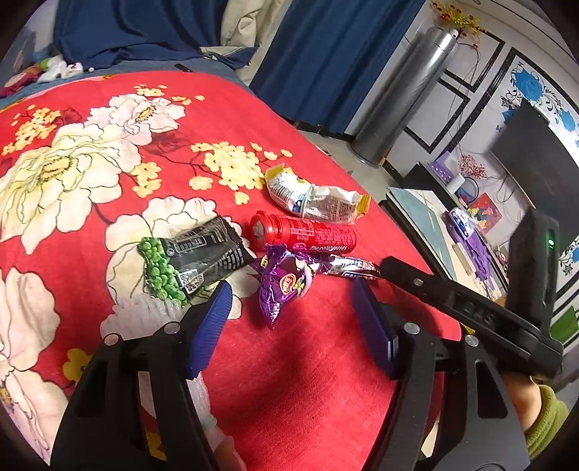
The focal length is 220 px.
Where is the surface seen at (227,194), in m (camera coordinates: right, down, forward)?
(-0.057, -0.033, 0.195)

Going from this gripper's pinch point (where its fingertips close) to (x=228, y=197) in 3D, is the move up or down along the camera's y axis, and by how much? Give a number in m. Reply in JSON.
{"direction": "up", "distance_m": 0.065}

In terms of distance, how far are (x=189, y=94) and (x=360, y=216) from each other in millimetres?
334

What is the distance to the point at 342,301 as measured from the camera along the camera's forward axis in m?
0.174

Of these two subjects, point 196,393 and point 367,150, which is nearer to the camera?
point 196,393

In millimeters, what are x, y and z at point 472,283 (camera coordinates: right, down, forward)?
(786, 225, 696)

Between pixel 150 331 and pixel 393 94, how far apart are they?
95.37 inches

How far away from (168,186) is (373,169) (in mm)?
2347

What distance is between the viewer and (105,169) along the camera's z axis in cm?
13.3

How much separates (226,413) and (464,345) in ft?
0.385

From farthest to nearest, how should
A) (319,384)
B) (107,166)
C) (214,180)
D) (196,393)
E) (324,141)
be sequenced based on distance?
1. (324,141)
2. (214,180)
3. (107,166)
4. (319,384)
5. (196,393)

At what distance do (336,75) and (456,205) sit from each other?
1.502 m

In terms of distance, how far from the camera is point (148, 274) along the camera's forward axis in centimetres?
11.2

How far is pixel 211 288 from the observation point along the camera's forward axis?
13.1 cm

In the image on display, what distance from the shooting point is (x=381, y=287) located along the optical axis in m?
0.206

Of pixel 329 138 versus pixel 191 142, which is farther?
pixel 329 138

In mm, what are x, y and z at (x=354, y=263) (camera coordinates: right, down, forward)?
(58, 29, 193)

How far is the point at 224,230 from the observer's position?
0.151 meters

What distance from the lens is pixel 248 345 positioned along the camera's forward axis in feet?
0.388

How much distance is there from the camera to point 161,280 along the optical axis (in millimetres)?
111

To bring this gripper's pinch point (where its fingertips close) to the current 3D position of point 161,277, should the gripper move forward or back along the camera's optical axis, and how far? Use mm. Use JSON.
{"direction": "back", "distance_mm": 19}

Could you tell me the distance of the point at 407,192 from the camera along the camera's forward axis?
3.023 ft

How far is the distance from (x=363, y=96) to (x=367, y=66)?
34.2 centimetres

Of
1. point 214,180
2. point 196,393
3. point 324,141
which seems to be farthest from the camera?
point 324,141

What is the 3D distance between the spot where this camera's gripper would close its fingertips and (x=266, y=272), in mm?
17

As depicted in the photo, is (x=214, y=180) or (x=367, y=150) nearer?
(x=214, y=180)

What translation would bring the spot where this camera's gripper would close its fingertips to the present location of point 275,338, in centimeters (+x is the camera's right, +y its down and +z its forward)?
(-0.8, 3.3, -0.2)
